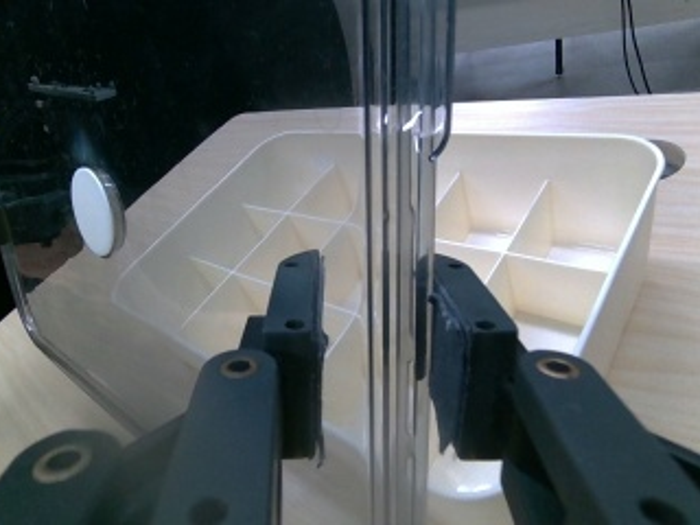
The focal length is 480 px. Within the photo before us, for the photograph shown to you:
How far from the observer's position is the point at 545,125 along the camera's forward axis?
1.313ft

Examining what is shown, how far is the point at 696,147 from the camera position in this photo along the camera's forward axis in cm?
32.4

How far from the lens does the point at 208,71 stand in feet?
0.46

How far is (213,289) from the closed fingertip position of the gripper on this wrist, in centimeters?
8.0

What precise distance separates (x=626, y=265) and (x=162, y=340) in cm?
20.2

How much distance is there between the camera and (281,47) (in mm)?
105

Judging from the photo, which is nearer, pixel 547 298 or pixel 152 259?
pixel 152 259

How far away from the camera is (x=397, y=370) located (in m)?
0.09

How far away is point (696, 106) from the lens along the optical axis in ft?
1.15

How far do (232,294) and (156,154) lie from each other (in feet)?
0.20

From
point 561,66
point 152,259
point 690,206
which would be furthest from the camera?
point 561,66

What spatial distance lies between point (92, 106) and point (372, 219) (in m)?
0.17

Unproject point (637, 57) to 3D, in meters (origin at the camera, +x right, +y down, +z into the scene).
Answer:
(0.901, -0.643, 1.527)

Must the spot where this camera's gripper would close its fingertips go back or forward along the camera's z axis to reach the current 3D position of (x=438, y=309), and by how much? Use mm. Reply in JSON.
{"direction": "back", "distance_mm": 26}

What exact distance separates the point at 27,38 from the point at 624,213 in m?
0.31

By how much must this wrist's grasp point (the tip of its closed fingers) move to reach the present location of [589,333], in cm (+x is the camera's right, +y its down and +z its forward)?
(8.7, 2.0, 7.1)

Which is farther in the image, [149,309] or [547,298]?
[547,298]

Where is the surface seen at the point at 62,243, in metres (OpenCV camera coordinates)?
(-0.149, -0.010, 0.238)

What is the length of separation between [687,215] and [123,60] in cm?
31.0

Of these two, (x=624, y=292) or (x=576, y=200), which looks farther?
(x=576, y=200)

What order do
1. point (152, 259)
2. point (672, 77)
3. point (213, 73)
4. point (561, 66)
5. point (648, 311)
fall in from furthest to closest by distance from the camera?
point (561, 66), point (672, 77), point (648, 311), point (152, 259), point (213, 73)

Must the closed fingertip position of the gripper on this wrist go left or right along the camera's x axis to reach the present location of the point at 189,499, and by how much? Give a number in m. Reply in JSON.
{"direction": "left", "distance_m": 0.020}

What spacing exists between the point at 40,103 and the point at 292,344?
21.8 cm

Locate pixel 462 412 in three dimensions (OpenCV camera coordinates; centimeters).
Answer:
(1.8, 2.5, 7.9)

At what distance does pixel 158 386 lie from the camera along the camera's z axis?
20.0 centimetres

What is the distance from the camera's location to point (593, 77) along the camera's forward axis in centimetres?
154.0

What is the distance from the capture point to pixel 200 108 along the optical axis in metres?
0.15
